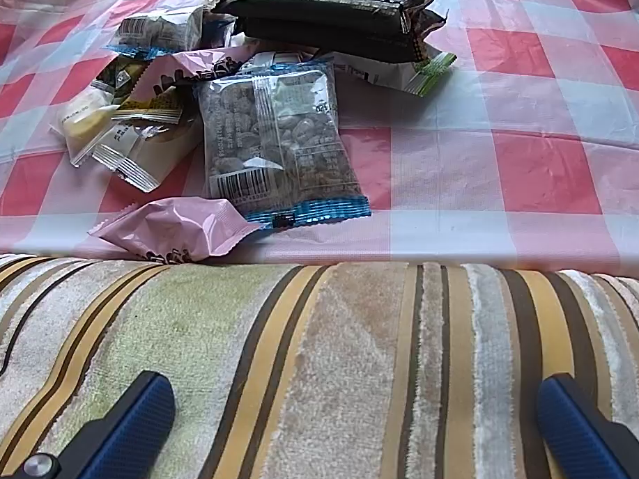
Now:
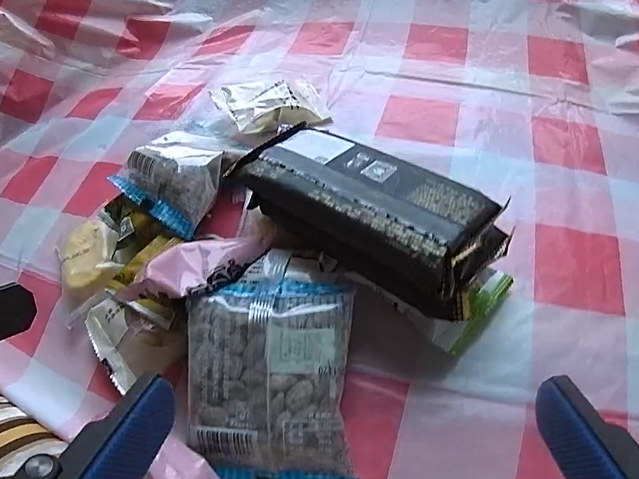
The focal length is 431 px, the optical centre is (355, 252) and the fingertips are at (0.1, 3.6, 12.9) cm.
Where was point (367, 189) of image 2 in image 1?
out of view
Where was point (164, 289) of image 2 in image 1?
[179, 68]
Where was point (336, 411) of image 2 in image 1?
[337, 135]
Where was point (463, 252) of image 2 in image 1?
[414, 7]
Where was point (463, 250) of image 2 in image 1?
[411, 8]
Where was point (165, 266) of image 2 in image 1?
[176, 59]
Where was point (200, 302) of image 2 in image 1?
[207, 84]
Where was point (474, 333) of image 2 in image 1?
[435, 90]
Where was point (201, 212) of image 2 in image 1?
[191, 46]
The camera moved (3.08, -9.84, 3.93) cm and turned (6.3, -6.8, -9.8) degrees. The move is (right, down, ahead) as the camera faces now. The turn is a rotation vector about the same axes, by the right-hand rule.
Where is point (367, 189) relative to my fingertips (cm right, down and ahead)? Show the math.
Same point in image 1: out of view, so can't triangulate
Depth by eye ≈ 19.2 cm
Right of the camera = (x - centre x) · depth / focal length = (367 - 355) · 19.2 / 431 = 0.5 cm
Down from the camera = (y - centre y) · depth / focal length = (189 - 252) · 19.2 / 431 = -2.8 cm
Offset = (right, down, depth) - fingertips = (0.5, -2.8, 19.2) - (0.1, 3.6, 12.9) = (0.4, -6.4, 6.3) cm
Between the fingers? no
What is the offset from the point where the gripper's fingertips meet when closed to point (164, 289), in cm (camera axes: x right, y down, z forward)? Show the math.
Same point in image 1: (179, 68)
Lens distortion: too large to triangulate
Depth by eye ≈ 17.1 cm
Right of the camera ≈ -8.2 cm
Down from the camera ≈ 1.6 cm
Offset = (right, down, depth) - fingertips = (-8.2, 1.6, 17.1) - (0.1, 3.6, 12.9) = (-8.3, -2.0, 4.2) cm
Between the fingers? no
